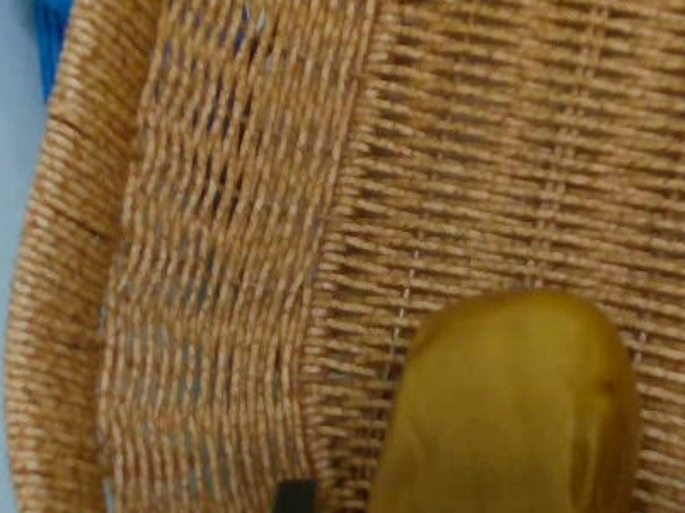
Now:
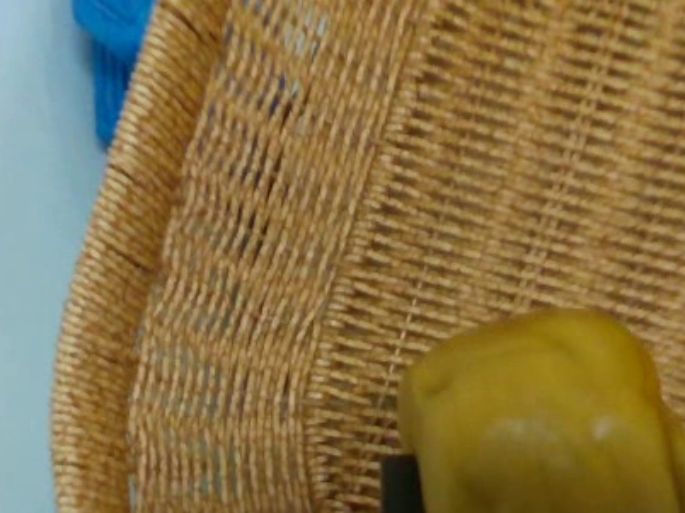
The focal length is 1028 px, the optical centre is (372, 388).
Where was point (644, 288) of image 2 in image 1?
[683, 218]
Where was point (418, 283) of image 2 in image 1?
[419, 233]
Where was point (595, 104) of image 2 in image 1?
[607, 12]
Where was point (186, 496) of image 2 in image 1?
[173, 498]
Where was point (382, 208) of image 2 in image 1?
[371, 151]
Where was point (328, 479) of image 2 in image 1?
[333, 465]
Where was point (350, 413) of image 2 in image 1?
[353, 386]
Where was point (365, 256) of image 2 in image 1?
[356, 207]
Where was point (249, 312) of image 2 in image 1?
[228, 280]
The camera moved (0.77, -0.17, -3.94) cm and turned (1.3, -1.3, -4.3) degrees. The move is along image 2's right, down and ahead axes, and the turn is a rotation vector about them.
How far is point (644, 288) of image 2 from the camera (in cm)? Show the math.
In image 1: (683, 218)
Lens distortion: small
Without the rotation = (683, 218) rotated by (-1.3, 1.3, 4.3) degrees = (719, 265)
Parallax in x = 719 - 644 = 75 px
Pixels from centre = 719 - 372 = 347 px
Depth = (focal length * move right - pixels from centre * move ahead) / parallax = (1028 * 0.77 - 347 * (-3.94)) / 75 = (791.56 - (-1367.18)) / 75 = 2158.74 / 75 = 28.8 cm
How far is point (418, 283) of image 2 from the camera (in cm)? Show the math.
In image 1: (419, 233)
Lens distortion: small
Without the rotation = (419, 233) rotated by (-1.3, 1.3, 4.3) degrees = (453, 261)
Parallax in x = 453 - 418 = 35 px
Pixels from centre = 453 - 372 = 81 px
Depth = (focal length * move right - pixels from centre * move ahead) / parallax = (1028 * 0.77 - 81 * (-3.94)) / 35 = (791.56 - (-319.14)) / 35 = 1110.7 / 35 = 31.7 cm
